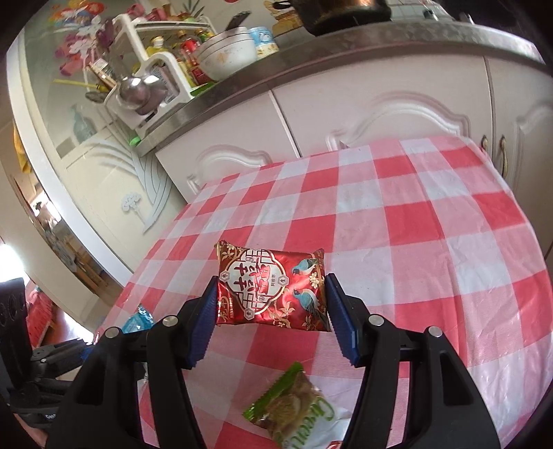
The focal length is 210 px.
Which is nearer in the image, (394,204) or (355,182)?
(394,204)

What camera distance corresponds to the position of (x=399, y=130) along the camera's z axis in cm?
29.0

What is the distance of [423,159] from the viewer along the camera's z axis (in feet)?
0.76

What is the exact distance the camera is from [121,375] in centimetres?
4.4

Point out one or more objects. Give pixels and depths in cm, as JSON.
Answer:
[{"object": "cloth", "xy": [431, 225], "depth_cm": 15.9}, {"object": "red foil packet", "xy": [270, 290], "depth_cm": 10.9}, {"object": "green packet", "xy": [294, 404], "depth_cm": 8.8}]

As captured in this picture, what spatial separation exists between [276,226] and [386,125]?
25.7cm

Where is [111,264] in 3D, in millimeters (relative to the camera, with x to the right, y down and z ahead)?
(-442, 106, 448)

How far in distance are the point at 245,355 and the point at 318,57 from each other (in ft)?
1.24

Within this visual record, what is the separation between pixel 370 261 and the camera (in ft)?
0.55

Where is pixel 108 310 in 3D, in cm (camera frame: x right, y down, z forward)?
(-153.6, 79.0, 140.2)

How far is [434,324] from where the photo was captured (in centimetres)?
10.1

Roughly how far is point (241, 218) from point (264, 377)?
227mm

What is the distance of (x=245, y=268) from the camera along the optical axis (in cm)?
11.2

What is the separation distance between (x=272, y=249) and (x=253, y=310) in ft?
0.43

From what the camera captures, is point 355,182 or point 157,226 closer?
point 355,182

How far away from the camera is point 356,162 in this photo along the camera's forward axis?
294 millimetres

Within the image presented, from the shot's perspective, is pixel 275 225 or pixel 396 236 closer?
pixel 396 236

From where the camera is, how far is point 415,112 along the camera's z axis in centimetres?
25.6
